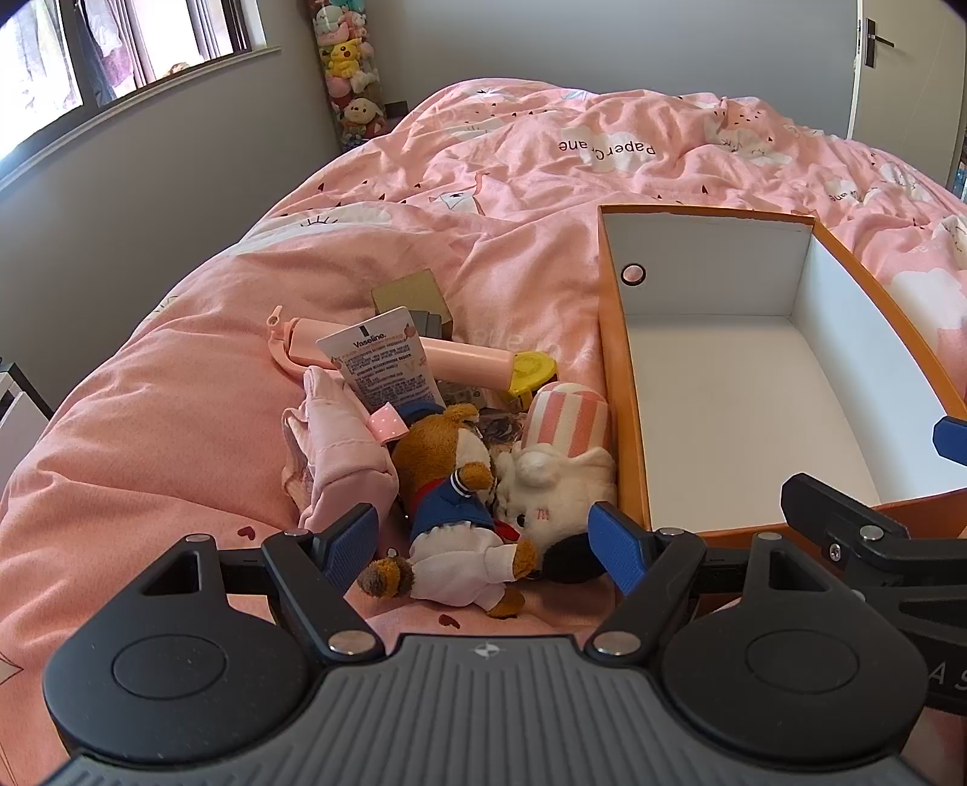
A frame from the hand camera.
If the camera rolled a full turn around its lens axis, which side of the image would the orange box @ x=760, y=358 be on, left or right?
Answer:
right
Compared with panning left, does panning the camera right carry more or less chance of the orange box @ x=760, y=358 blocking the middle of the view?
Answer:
more
